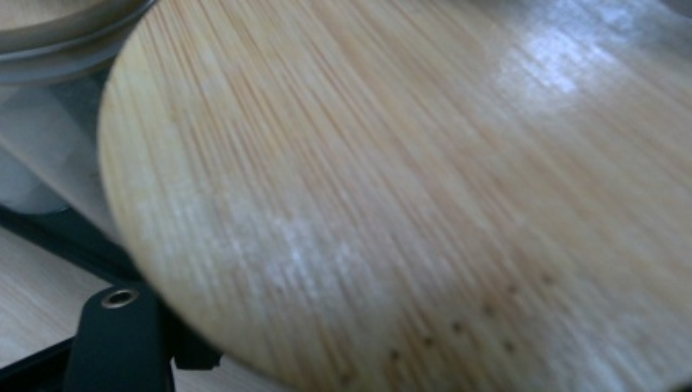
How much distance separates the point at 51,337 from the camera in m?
0.19

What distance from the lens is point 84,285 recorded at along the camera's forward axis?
7.95 inches

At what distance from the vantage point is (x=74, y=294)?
0.20m

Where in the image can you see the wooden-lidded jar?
[425, 188]

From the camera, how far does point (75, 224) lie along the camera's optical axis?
20.9cm

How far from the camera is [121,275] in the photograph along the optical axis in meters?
0.20

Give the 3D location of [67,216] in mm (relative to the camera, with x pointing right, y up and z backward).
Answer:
(-166, -12, -211)

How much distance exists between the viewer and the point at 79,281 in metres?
0.20

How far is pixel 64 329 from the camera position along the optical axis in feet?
0.62

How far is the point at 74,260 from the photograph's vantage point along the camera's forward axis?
0.20m
